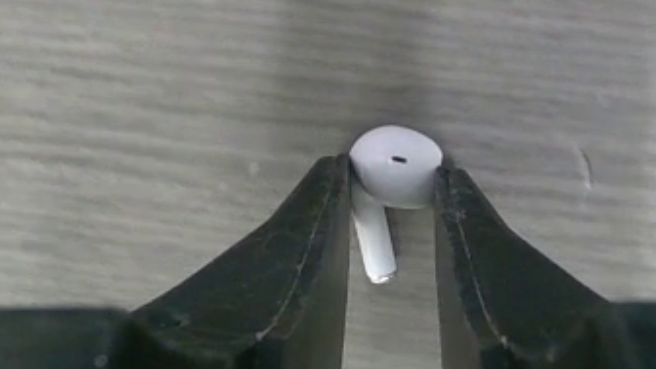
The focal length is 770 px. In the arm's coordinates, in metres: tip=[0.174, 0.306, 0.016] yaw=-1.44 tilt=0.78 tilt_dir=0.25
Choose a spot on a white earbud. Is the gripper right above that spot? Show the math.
White earbud: at (395, 159)
Spot straight below the gripper: (390, 190)
Error right in the image ≈ 0.001 m
Error up in the image ≈ 0.007 m
Image right, in the arm's axes = (cos(yaw), sin(yaw)) = (cos(-1.44), sin(-1.44)) = (0.130, -0.991)
Image up, in the arm's axes = (-sin(yaw), cos(yaw)) = (0.991, 0.130)
Move = error right × image right + error up × image up = 0.001 × (0.130, -0.991) + 0.007 × (0.991, 0.130) = (0.007, 0.000) m
New position = tip + move = (0.174, 0.306) + (0.007, 0.000) = (0.181, 0.306) m
Distance to move = √(0.007² + 0.000²) = 0.007 m
Lined up (within 0.02 m)? 0.007 < 0.02, so yes
